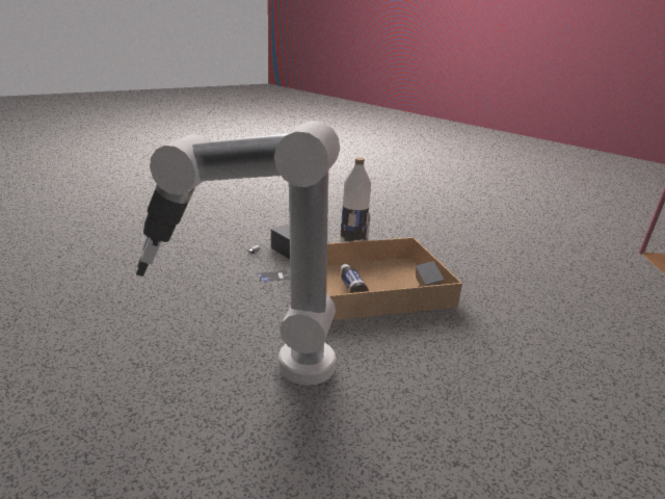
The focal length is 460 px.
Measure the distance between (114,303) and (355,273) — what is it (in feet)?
2.177

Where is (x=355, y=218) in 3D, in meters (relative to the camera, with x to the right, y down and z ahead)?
(0.074, -0.100, 1.484)

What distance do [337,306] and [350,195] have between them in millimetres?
433

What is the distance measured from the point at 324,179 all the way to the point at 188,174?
253 millimetres

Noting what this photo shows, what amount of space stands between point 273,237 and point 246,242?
11.9 cm

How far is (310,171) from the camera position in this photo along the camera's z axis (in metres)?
0.764

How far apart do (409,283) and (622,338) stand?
1.774 ft

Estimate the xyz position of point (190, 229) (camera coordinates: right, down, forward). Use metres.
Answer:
(-0.522, -0.075, 1.639)

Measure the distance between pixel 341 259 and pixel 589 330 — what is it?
696mm

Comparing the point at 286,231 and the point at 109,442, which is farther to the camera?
the point at 286,231

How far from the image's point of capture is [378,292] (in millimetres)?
1180

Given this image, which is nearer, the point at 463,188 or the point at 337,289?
the point at 337,289

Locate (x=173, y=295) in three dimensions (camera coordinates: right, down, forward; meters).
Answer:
(-0.442, 0.128, 1.231)

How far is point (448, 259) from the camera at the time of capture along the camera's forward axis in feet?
5.057

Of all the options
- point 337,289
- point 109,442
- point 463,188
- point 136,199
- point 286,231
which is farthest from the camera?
point 463,188

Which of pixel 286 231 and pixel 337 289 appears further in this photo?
pixel 286 231

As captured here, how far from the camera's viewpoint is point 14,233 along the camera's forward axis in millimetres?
1519

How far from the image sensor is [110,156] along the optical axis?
2461mm

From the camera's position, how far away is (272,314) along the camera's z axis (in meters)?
1.183

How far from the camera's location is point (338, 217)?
1821mm

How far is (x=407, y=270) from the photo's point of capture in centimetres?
144.4

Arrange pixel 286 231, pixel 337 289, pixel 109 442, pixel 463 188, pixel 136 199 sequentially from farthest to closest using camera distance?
pixel 463 188, pixel 136 199, pixel 286 231, pixel 337 289, pixel 109 442

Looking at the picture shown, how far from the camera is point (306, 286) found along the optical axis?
879 millimetres
